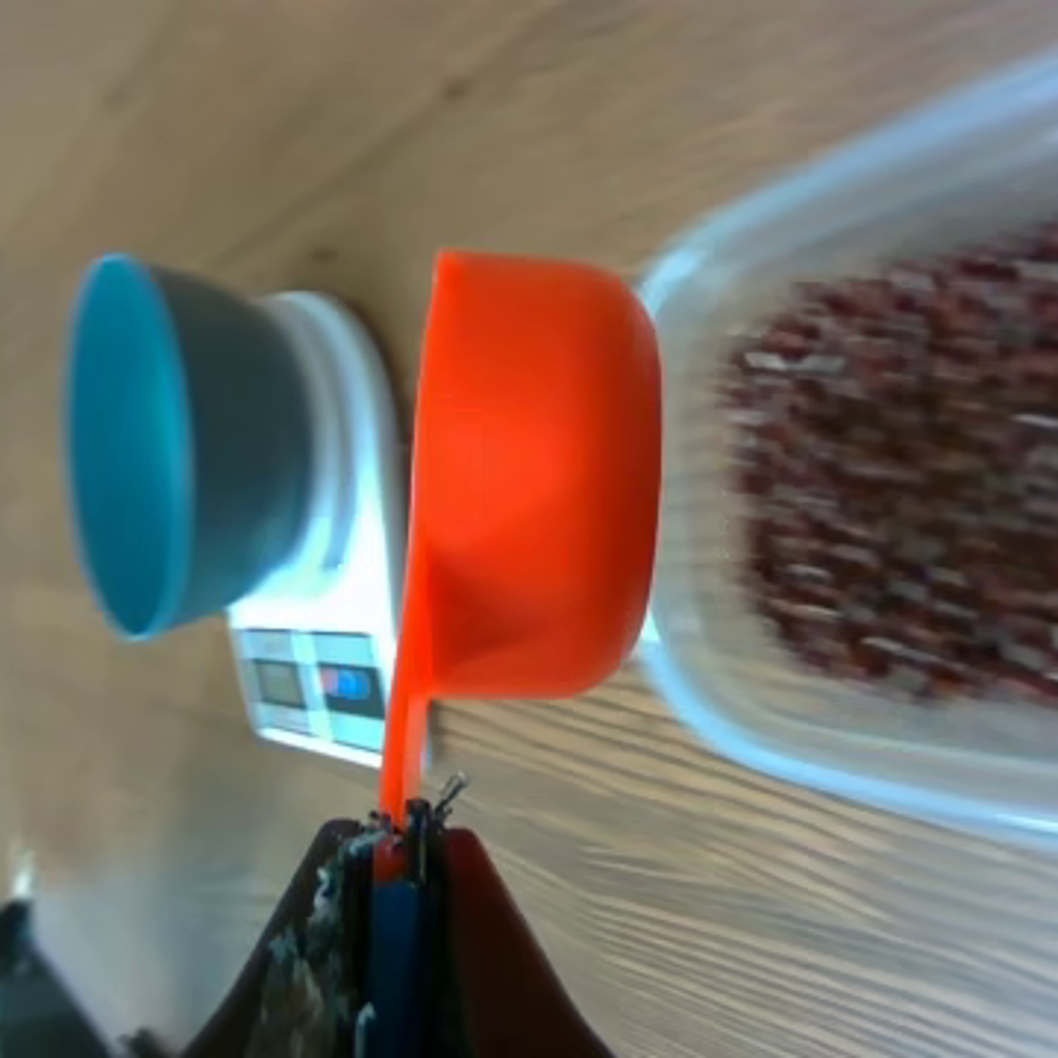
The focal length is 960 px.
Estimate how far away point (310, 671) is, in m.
0.461
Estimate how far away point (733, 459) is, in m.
0.224
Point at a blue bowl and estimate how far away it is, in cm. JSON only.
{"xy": [186, 407], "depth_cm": 34.7}
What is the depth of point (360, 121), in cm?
42.9
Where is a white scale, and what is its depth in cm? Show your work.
Position in the image: (318, 618)
Edges: (300, 746), (345, 311)
Size in the image = √((345 - 300)² + (746 - 311)²) = 437 px
True size ≈ 21.7 cm
Depth = focal length · true size / size in the image = 960 · 21.7 / 437 = 47.7 cm
